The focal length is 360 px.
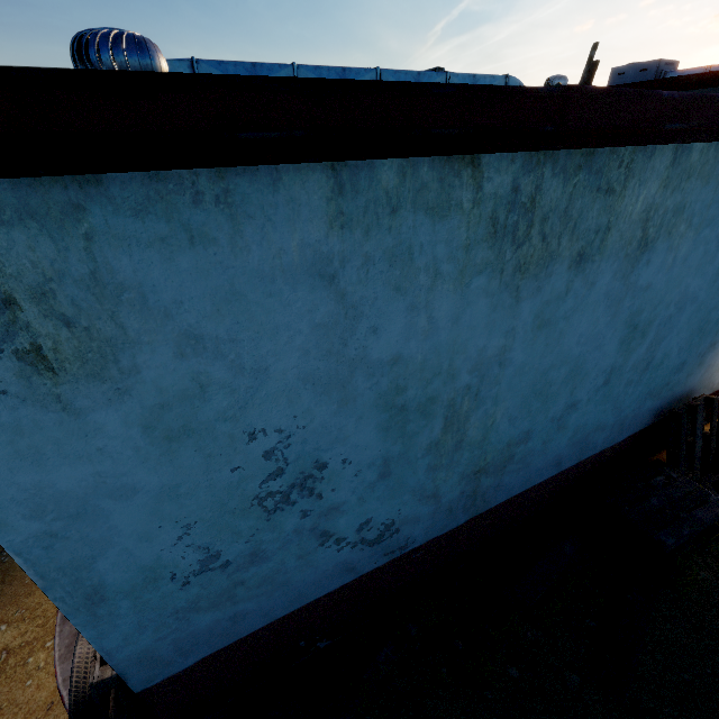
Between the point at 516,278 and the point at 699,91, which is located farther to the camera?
the point at 699,91

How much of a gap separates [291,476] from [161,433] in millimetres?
821

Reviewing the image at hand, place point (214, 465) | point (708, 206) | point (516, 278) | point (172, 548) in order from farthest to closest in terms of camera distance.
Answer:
point (708, 206) → point (516, 278) → point (172, 548) → point (214, 465)

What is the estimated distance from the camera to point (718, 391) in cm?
529

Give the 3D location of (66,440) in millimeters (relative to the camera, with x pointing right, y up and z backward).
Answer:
(-1248, -347, -1533)

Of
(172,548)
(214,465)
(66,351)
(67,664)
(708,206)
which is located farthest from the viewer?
(67,664)

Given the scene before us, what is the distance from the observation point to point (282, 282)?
1.64 m

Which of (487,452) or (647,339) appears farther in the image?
(647,339)

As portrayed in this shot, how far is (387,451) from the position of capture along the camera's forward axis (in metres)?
2.52

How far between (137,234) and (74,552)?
1613mm

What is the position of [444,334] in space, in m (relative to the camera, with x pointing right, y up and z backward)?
(0.53, 0.16, -2.25)

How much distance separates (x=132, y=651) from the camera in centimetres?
229

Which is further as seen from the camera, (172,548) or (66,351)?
(172,548)

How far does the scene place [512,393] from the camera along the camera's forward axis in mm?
2895

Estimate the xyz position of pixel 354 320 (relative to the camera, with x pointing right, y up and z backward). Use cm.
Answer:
(-3, 21, -191)

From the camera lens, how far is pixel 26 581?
4078 mm

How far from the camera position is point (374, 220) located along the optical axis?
1701mm

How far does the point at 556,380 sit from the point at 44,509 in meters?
3.49

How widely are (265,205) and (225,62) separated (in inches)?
128

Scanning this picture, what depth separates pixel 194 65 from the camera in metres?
3.45

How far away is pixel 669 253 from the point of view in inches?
117

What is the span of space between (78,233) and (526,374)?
2862 millimetres

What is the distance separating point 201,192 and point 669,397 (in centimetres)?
557
